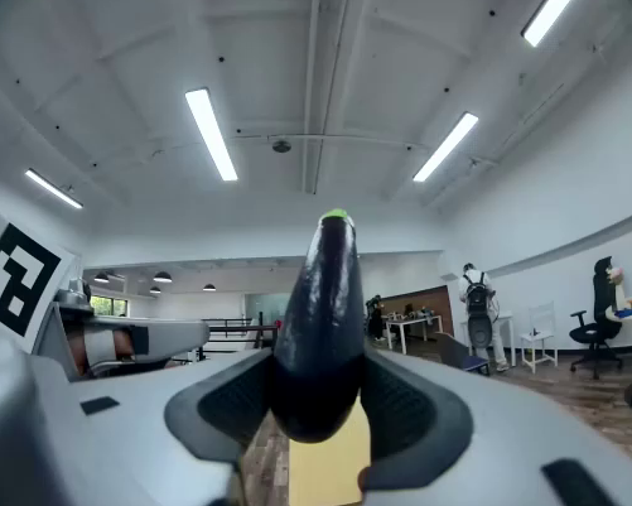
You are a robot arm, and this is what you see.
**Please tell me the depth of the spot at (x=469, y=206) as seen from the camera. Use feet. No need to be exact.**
11 feet

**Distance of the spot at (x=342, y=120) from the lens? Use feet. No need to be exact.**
7 feet

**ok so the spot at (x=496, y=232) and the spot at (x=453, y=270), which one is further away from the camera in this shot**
the spot at (x=453, y=270)

